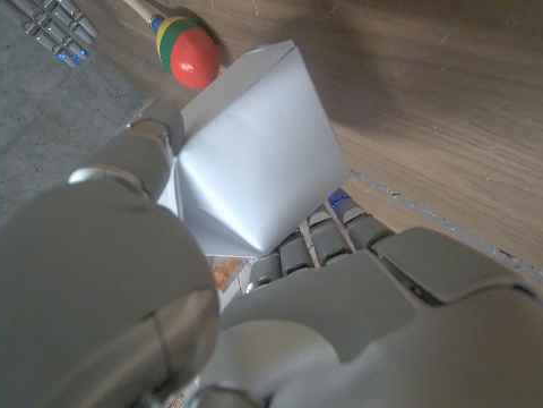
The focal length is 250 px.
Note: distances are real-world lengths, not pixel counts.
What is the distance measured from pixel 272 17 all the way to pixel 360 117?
0.100m

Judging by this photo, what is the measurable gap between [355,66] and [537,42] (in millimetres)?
96

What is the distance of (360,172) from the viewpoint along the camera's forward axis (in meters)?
0.294

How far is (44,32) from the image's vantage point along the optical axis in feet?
1.280

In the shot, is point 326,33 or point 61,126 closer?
point 326,33

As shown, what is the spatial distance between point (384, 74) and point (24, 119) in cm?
100.0

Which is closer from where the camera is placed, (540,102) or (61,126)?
(540,102)

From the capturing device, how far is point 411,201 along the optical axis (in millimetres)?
265

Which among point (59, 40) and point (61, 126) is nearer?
point (59, 40)

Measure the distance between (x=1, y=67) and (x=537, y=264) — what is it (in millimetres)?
1114

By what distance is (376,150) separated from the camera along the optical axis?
237mm

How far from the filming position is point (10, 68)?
0.724 m

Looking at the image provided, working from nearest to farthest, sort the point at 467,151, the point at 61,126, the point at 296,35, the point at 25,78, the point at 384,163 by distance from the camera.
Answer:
the point at 467,151, the point at 296,35, the point at 384,163, the point at 25,78, the point at 61,126

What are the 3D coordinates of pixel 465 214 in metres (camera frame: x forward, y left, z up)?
(0.219, -0.178, -0.009)

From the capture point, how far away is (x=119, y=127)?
37.02 inches

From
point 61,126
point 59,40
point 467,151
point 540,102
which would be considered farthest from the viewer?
point 61,126

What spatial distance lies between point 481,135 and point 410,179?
8.9cm

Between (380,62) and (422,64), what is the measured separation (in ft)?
0.088

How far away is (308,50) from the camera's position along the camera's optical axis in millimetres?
197

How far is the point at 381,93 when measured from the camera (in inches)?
7.02

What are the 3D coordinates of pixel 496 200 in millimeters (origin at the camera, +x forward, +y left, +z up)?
(180, -171, 3)

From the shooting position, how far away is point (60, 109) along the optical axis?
2.715ft

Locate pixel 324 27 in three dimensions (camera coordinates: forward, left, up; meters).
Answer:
(0.170, -0.036, 0.108)
